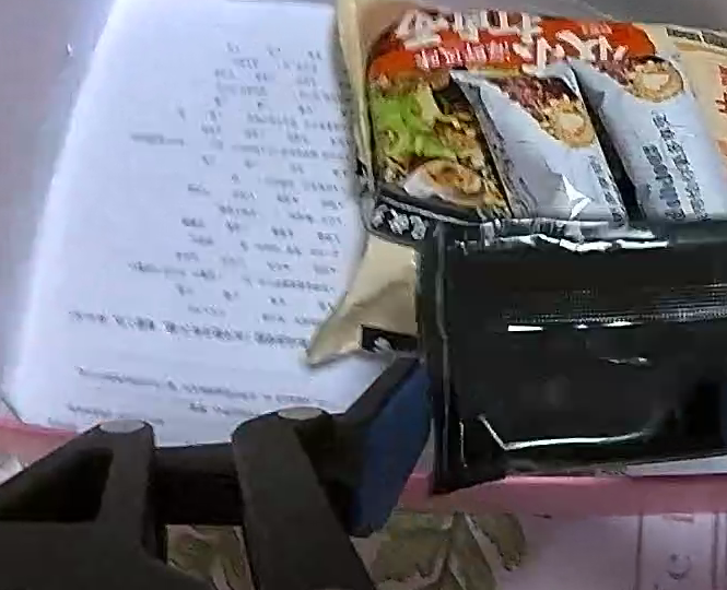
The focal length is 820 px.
<question>Can you measure the spot at pixel (318, 390) to the spot at pixel (675, 569)? Measure in inches.</question>
<answer>5.4</answer>
<question>In this picture, how far from the camera is the spot at pixel (16, 200)? Measure in inches.</question>
<answer>10.9</answer>
<question>distance camera the spot at pixel (671, 180)
Measure in inches.</question>
<answer>9.4</answer>
<question>How far is it from the spot at pixel (571, 146) over to the spot at pixel (250, 52)? Measure in inches.</question>
<answer>5.8</answer>
